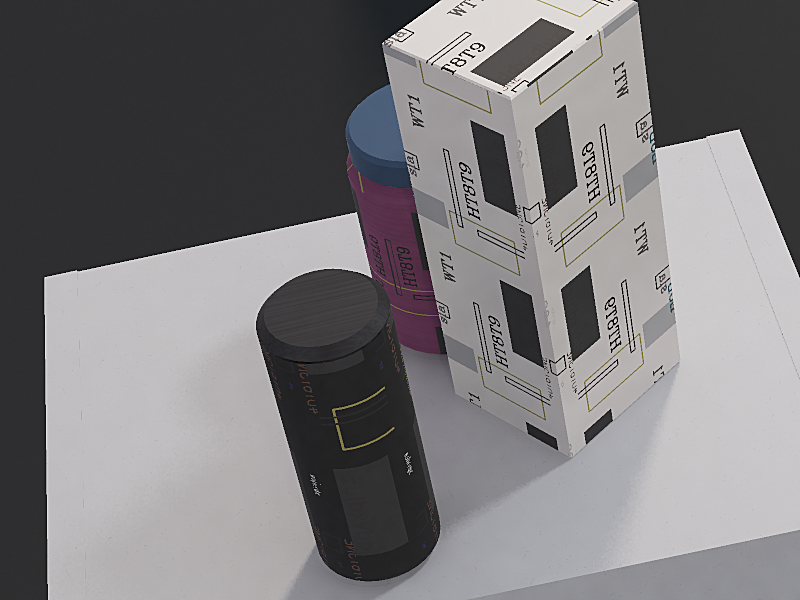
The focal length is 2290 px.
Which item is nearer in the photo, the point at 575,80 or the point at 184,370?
the point at 575,80

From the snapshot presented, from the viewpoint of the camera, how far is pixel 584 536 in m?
0.955

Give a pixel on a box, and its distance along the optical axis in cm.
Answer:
[539,206], 90.2 cm

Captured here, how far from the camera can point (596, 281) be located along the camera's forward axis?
0.951 m

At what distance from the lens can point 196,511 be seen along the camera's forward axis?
39.54 inches

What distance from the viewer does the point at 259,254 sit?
1.130 metres

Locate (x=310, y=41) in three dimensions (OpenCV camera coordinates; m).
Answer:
(-0.148, -0.427, 3.783)

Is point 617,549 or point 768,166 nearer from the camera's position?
point 617,549

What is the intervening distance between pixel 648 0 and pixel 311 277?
288.2 cm

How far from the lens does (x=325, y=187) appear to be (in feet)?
11.427

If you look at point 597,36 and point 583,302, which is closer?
point 597,36

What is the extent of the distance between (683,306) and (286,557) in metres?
0.221

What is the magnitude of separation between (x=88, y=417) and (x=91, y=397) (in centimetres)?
1.3

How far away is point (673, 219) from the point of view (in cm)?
109.8

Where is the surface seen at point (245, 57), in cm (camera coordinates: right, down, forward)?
(-25.5, -40.0, 378.0)

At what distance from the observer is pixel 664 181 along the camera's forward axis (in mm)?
1120

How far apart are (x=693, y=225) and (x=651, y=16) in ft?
8.626

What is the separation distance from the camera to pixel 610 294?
37.89 inches
